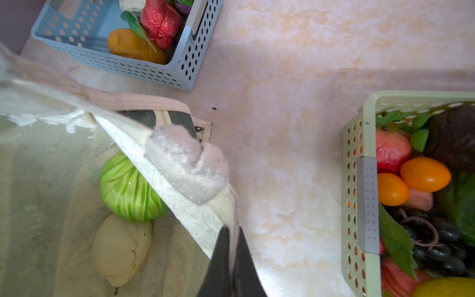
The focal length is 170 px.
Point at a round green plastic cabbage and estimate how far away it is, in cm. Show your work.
Pixel: (129, 196)
Edge pixels: (103, 165), (149, 220)
Span in the image = √((149 - 103)² + (220 - 165)²) = 72 px
True span ≈ 8.3 cm
Depth = focal length · true span / span in the image = 170 · 8.3 / 72 = 19.6 cm
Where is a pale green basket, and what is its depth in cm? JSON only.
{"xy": [360, 215], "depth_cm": 15.8}
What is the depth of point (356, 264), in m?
0.182
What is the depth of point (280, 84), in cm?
27.7
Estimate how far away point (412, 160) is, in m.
0.175
